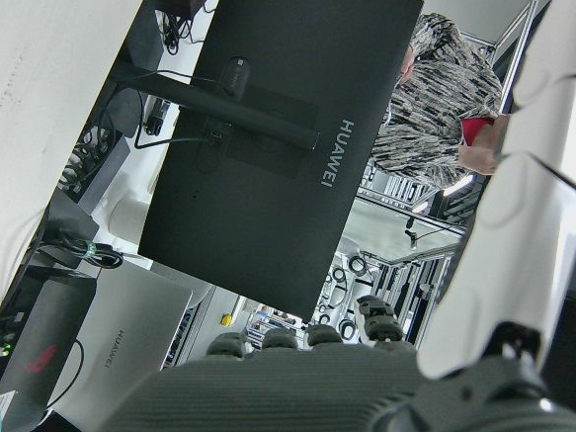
<question>How long would a straight line from the person located at (442, 88) to the spot at (13, 291) be? I need it in mm. A rough figure will do. Tell me briefly.</question>
<answer>Estimated: 1261mm.</answer>
<question>What's the 3D distance the spot at (16, 367) to the spot at (279, 359)? I need it in mm. A rough figure will do. Tell me briefly.</question>
<answer>Around 669mm.</answer>
<question>Tell me the distance from the camera to the person located at (442, 88). I need it in mm. A rough figure will do. Answer in a sentence.</question>
<answer>I'd estimate 1388mm.</answer>
<question>Tell me the distance from the camera to the spot at (315, 150). I need it in mm. A rough figure will do. Tell me briefly.</question>
<answer>Depth: 715mm.</answer>
<question>Can you measure the spot at (413, 139) to the spot at (194, 92)? I need it in mm. A rough figure will do. Tell me briefly.</question>
<answer>About 936mm, straight-line.</answer>
<question>Looking at this photo, what's the depth of the spot at (413, 139)? I need it in mm. A rough figure will do. Tell me briefly.</question>
<answer>Around 1428mm.</answer>
